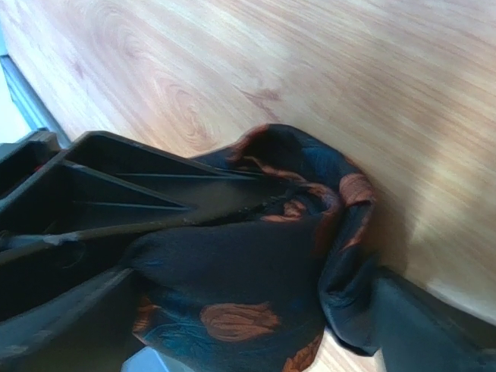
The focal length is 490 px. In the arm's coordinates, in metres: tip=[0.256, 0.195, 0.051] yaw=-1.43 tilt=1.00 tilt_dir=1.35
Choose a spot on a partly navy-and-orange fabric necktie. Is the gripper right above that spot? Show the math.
Partly navy-and-orange fabric necktie: at (257, 282)
Going straight down, the gripper lands at: (348, 230)
Error right in the image ≈ 0.010 m (measured in the arm's xy plane; from this camera angle, the point appears left of the landing spot)
Error up in the image ≈ 0.006 m (measured in the arm's xy plane; from this camera angle, the point appears below the landing spot)
Image right, in the arm's axes = (cos(yaw), sin(yaw)) = (cos(-1.43), sin(-1.43)) = (0.140, -0.990)
Image up, in the arm's axes = (-sin(yaw), cos(yaw)) = (0.990, 0.140)
Move = error right × image right + error up × image up = 0.010 × (0.140, -0.990) + 0.006 × (0.990, 0.140) = (0.007, -0.009) m
Target = tip + move = (0.256, 0.195) + (0.007, -0.009) = (0.263, 0.186) m
Length of the move = √(0.007² + (-0.009)²) = 0.011 m
Lined up (within 0.02 m)? 0.011 < 0.02, so yes
